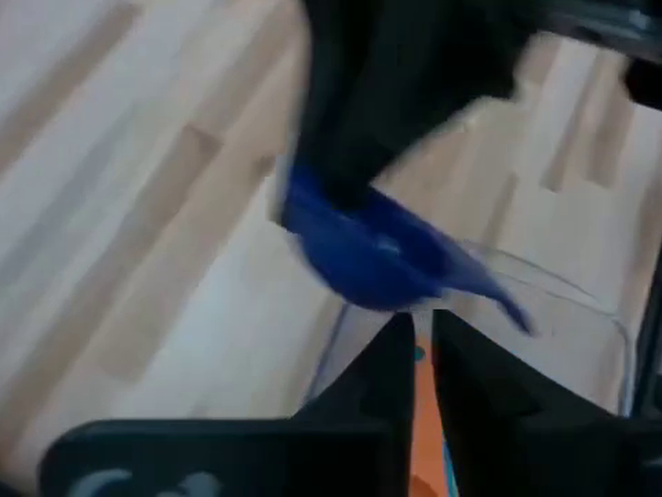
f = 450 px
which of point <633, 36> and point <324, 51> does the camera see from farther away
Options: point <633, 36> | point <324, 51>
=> point <324, 51>
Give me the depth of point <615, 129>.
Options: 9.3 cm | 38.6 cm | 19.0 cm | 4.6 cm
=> 38.6 cm
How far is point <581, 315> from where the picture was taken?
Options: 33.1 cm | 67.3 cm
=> 33.1 cm
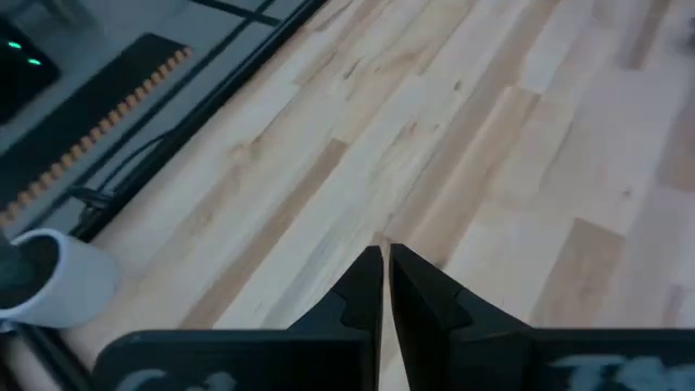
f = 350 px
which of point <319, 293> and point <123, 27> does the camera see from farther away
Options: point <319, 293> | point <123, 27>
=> point <123, 27>
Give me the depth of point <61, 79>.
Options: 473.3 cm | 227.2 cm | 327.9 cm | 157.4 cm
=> 227.2 cm
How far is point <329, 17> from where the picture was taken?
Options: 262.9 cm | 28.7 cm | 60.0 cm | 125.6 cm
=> 60.0 cm
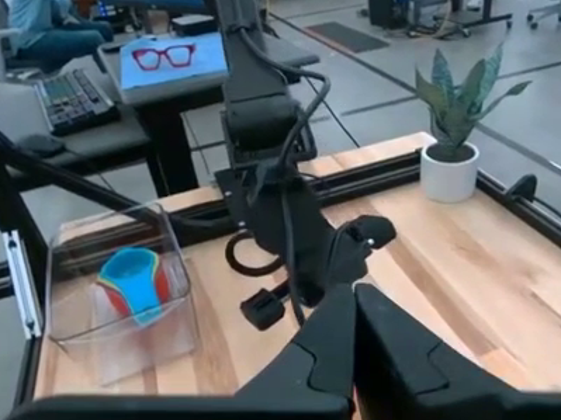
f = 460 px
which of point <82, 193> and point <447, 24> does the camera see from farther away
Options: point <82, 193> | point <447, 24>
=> point <447, 24>
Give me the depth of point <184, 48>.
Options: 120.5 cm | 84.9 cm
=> 120.5 cm
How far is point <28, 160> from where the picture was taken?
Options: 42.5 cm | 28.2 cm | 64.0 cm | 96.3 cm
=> 64.0 cm
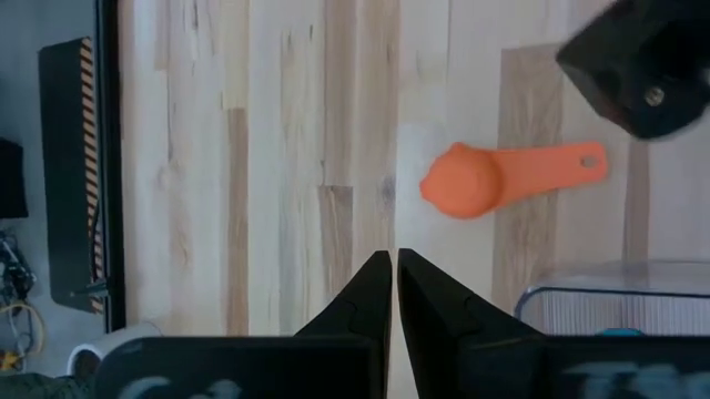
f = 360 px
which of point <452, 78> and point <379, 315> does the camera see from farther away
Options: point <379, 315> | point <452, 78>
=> point <452, 78>
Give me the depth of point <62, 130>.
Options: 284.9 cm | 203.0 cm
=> 203.0 cm
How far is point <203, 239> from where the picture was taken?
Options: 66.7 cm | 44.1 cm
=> 44.1 cm
